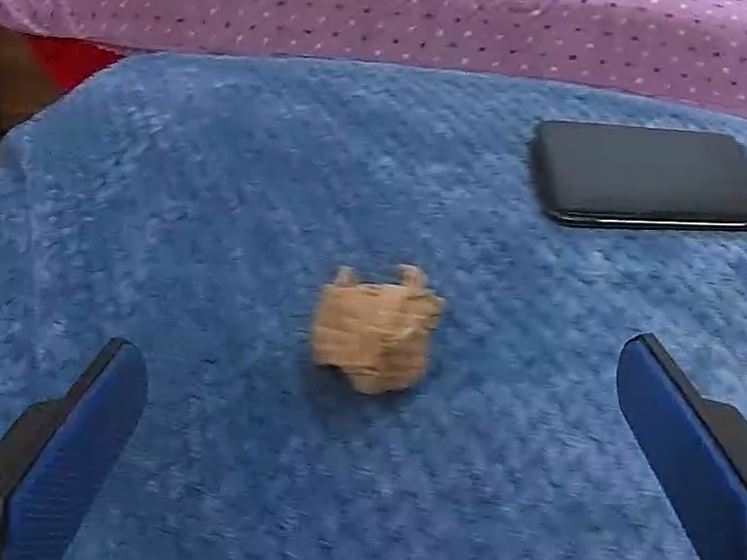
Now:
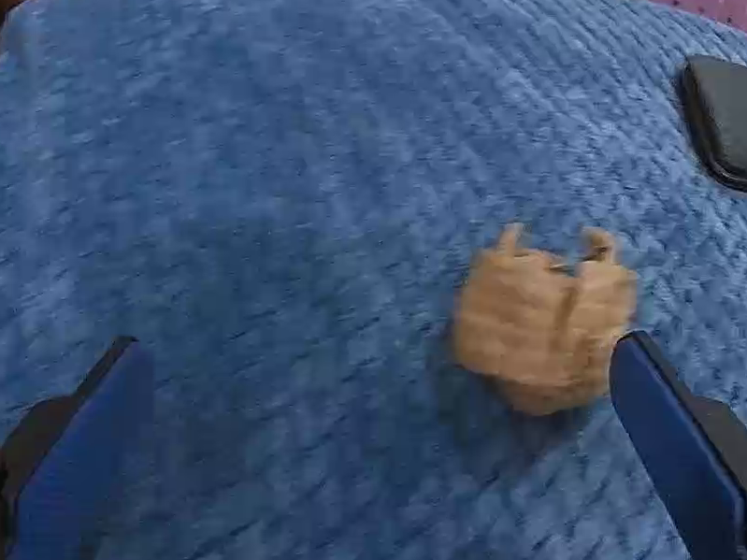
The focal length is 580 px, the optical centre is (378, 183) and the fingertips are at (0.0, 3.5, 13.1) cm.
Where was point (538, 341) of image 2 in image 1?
[354, 339]
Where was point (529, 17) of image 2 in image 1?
[403, 110]
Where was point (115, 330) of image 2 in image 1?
[94, 352]
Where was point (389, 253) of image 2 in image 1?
[275, 295]
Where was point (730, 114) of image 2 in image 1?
[569, 166]
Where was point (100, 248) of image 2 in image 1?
[83, 302]
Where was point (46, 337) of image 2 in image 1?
[50, 359]
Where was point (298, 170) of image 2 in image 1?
[215, 243]
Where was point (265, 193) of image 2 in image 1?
[192, 260]
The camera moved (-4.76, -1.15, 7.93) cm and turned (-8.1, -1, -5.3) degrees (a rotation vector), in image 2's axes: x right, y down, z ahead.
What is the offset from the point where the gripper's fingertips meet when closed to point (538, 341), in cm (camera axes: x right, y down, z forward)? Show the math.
Match in image 1: (354, 339)
Lens distortion: small
With the camera's turn undone = (354, 339) rotated by (8.1, 1, 5.3) degrees = (354, 251)
Disparity in x = 354 - 538 = -184 px
Pixels from centre = 354 - 378 = -24 px
Depth = (focal length · move right - pixels from centre · move ahead) / disparity = (580 · (-4.76) - (-24) · 7.93) / (-184) = (-2760.8 - (-190.32)) / (-184) = -2570.48 / (-184) = 14.0 cm
Right of the camera ≈ 4.1 cm
Down from the camera ≈ 4.1 cm
Offset = (right, down, depth) - fingertips = (4.1, 4.1, 14.0) - (0.0, 3.5, 13.1) = (4.1, 0.6, 0.9) cm
Would closing now pinch that exact spot? maybe
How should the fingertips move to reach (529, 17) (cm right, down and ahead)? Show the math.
Match in image 1: (403, 110)
Lens distortion: too large to triangulate
Depth by eye ≈ 28.4 cm
Right of the camera ≈ 7.8 cm
Down from the camera ≈ -8.6 cm
Offset = (right, down, depth) - fingertips = (7.8, -8.6, 28.4) - (0.0, 3.5, 13.1) = (7.8, -12.1, 15.3) cm
Would closing now pinch that exact spot? no
